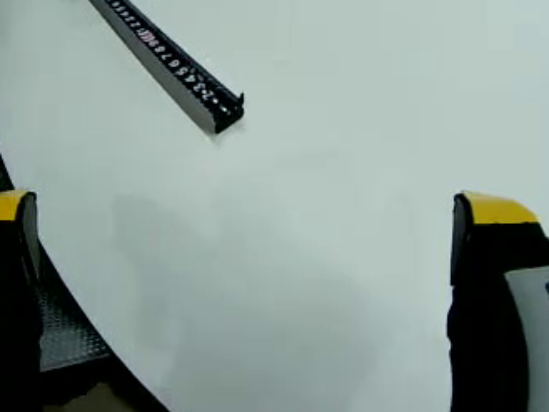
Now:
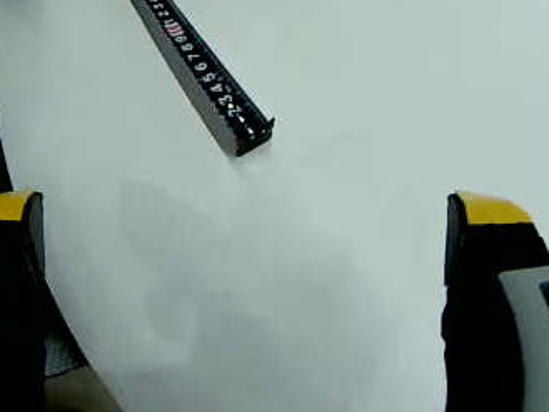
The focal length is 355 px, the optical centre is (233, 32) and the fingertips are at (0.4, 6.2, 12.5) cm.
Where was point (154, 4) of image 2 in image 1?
[126, 17]
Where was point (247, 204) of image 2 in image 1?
[230, 181]
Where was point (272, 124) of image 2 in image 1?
[242, 100]
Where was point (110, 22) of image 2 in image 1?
[87, 39]
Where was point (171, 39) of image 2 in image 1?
[144, 44]
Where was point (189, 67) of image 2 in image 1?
[164, 65]
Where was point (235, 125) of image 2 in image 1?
[211, 106]
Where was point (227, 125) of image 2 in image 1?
[204, 108]
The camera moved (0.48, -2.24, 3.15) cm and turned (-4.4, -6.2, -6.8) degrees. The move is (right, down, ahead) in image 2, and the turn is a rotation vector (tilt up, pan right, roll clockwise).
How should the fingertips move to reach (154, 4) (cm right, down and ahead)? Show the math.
Same point in image 1: (126, 17)
Lens distortion: small
Without the rotation = (126, 17) rotated by (4.4, 6.2, 6.8) degrees = (170, -20)
Shift in y = -20 - 4 = -24 px
Pixels from centre = -20 - 32 = -52 px
Depth = (focal length × move down - pixels from centre × move ahead) / shift = (355 × (-2.24) - (-52) × 3.15) / (-24) = (-795.2 - (-163.8)) / (-24) = -631.4 / (-24) = 26.3 cm
Right of the camera ≈ -6.0 cm
Down from the camera ≈ -2.2 cm
Offset = (right, down, depth) - fingertips = (-6.0, -2.2, 26.3) - (0.4, 6.2, 12.5) = (-6.4, -8.4, 13.8) cm
Would the fingertips close on that exact spot? no
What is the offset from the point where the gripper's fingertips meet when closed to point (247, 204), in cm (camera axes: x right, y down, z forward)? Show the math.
Same point in image 1: (230, 181)
Lens distortion: too large to triangulate
Depth by eye ≈ 17.8 cm
Right of the camera ≈ 0.8 cm
Down from the camera ≈ 9.4 cm
Offset = (right, down, depth) - fingertips = (0.8, 9.4, 17.8) - (0.4, 6.2, 12.5) = (0.4, 3.2, 5.3) cm
Would the fingertips close on that exact spot? no
